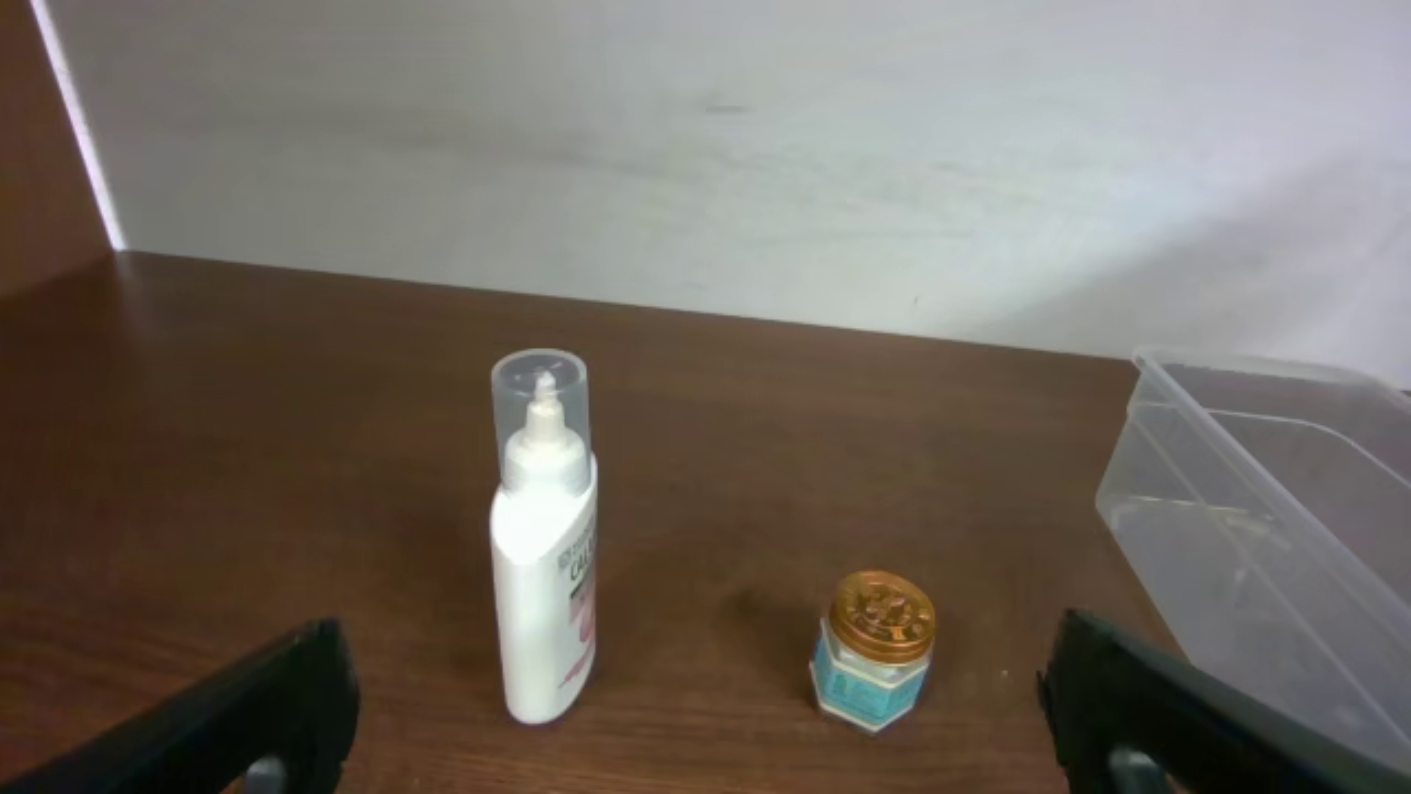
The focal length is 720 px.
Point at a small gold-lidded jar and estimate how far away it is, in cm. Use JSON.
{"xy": [869, 664], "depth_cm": 26.4}
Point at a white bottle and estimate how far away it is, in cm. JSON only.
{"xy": [545, 497], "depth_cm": 22.6}
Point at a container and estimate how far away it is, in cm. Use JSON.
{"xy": [1257, 492], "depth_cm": 29.4}
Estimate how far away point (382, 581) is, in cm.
32.7
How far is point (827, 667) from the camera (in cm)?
27.8
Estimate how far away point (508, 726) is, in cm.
26.9
